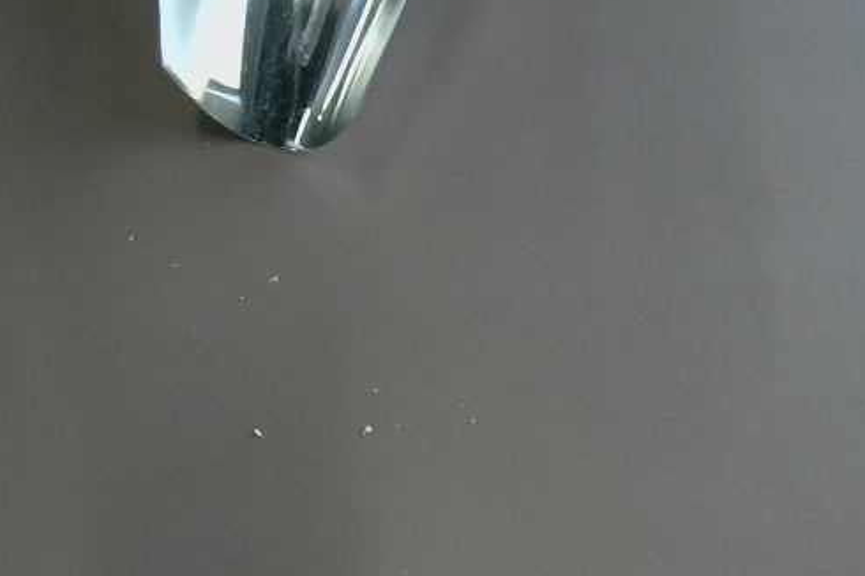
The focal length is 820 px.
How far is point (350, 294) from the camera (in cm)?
29.5
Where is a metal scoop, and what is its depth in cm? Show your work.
Pixel: (286, 34)
Opposite edges: (159, 46), (385, 46)
Apparent span = 385 - 159 = 226 px
True span ≈ 7.5 cm
Depth = focal length · true span / apparent span = 820 · 7.5 / 226 = 27.2 cm
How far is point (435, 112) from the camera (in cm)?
29.2
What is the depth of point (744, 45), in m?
0.289
